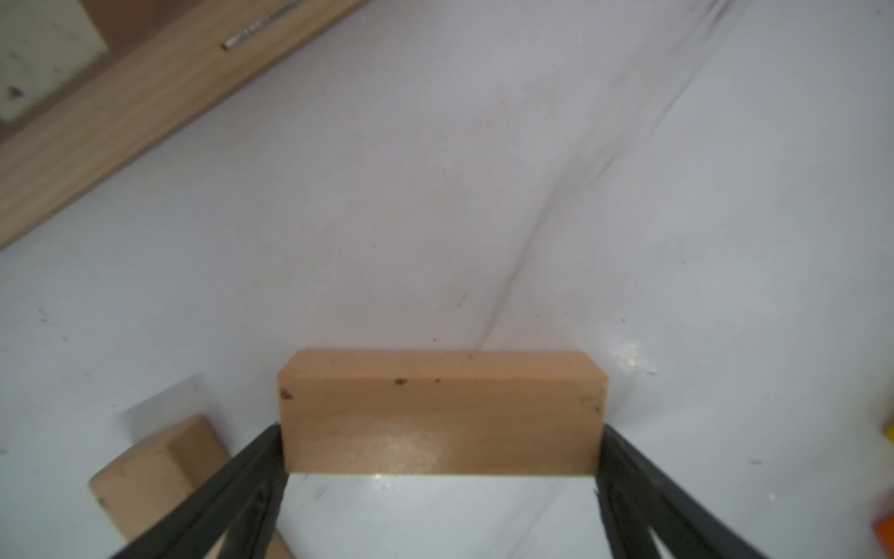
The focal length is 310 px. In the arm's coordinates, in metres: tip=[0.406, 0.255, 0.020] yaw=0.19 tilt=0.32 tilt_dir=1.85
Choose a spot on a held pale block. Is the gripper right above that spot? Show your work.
Held pale block: at (440, 412)
Going straight down, the gripper lands at: (438, 446)
Error right in the picture: about 0.001 m
Error up in the picture: about 0.019 m
Picture right, in the arm's axes = (cos(yaw), sin(yaw)) = (cos(0.19), sin(0.19)) = (0.982, 0.189)
Picture up, in the arm's axes = (-sin(yaw), cos(yaw)) = (-0.189, 0.982)
Move = error right * picture right + error up * picture up = 0.001 * (0.982, 0.189) + 0.019 * (-0.189, 0.982) = (-0.003, 0.019) m
Target = tip + move = (0.406, 0.255) + (-0.003, 0.019) = (0.403, 0.274) m
Length of the move = sqrt((-0.003)^2 + 0.019^2) = 0.019 m
Lined up (within 0.02 m)? 0.019 < 0.02, so yes
